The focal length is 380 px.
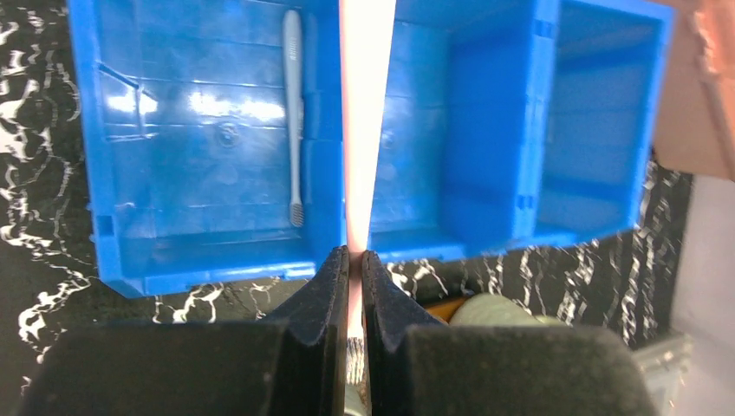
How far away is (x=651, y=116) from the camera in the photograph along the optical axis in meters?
0.35

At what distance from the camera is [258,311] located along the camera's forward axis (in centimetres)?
36.1

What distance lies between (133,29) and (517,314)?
1.374ft

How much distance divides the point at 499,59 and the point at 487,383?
1.102 feet

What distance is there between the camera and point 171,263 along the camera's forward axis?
0.944ft

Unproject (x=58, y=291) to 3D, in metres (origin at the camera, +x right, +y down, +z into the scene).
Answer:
(-0.241, 0.064, 0.294)

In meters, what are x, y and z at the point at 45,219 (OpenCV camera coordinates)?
(-0.240, 0.006, 0.282)

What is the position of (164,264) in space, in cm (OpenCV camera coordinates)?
(-15.0, 4.1, 28.5)

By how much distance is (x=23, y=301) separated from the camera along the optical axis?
0.942 feet

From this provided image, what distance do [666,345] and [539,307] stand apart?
341 mm

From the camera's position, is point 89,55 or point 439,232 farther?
point 439,232

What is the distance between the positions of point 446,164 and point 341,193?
0.18 metres

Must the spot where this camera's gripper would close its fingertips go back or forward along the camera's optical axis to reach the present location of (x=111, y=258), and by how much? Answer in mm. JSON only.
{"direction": "forward", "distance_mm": 56}

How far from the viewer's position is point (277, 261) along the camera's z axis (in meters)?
0.31

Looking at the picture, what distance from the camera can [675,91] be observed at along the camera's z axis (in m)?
0.43

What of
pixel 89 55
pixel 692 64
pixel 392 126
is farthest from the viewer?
pixel 692 64

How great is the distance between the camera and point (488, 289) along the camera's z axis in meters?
0.47

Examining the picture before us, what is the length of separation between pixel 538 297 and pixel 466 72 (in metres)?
0.32

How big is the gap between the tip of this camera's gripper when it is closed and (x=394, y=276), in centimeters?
26.9

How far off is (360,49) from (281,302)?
307mm

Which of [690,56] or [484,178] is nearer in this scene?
[484,178]

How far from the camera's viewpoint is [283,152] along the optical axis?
33.7 cm

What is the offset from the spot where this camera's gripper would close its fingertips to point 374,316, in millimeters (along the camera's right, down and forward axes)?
(5, 5, -68)

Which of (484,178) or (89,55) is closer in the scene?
(89,55)

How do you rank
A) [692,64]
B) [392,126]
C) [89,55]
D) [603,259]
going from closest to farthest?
1. [89,55]
2. [392,126]
3. [692,64]
4. [603,259]

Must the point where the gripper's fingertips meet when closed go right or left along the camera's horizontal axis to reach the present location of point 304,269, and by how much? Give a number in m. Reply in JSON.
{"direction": "left", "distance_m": 0.043}

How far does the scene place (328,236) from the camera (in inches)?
11.33
